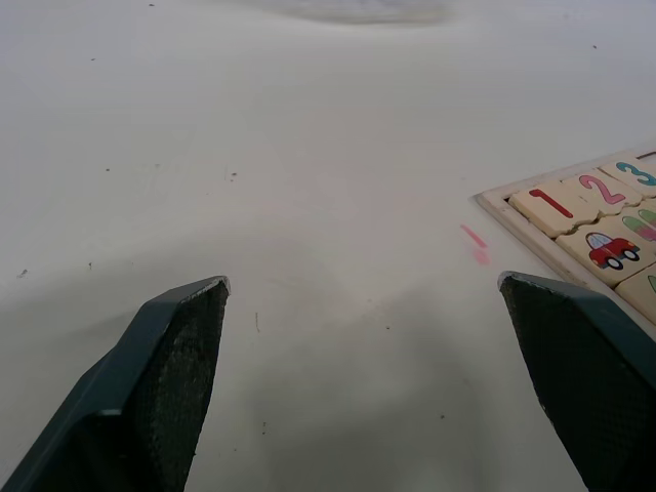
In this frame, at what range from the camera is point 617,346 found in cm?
6.3

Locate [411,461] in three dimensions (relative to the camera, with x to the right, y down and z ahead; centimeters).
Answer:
(2.1, 5.4, 10.0)

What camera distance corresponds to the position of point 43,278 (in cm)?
11.9

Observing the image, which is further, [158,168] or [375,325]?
[158,168]

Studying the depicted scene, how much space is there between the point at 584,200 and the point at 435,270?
0.098 metres

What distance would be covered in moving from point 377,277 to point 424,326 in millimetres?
23

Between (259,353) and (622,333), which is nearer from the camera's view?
(622,333)

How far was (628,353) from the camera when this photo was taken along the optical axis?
6.1cm

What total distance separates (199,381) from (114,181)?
10.5cm

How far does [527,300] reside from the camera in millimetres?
90

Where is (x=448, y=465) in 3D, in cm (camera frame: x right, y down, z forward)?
(3.0, 5.5, 10.0)

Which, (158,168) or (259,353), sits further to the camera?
(158,168)

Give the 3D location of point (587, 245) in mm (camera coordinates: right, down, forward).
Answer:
(108, 0, 166)

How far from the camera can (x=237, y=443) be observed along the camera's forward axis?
0.096m

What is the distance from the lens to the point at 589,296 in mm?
75

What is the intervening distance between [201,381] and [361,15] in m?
0.350

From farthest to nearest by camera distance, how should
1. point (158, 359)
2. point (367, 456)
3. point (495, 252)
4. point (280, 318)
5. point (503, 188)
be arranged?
point (503, 188), point (495, 252), point (280, 318), point (367, 456), point (158, 359)

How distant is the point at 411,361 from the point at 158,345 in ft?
0.258

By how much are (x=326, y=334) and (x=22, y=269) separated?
94mm

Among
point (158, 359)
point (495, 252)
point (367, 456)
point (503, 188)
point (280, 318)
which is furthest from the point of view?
point (503, 188)

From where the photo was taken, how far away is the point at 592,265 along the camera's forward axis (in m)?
0.158

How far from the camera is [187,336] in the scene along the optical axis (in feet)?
0.246

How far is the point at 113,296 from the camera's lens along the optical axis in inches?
4.67
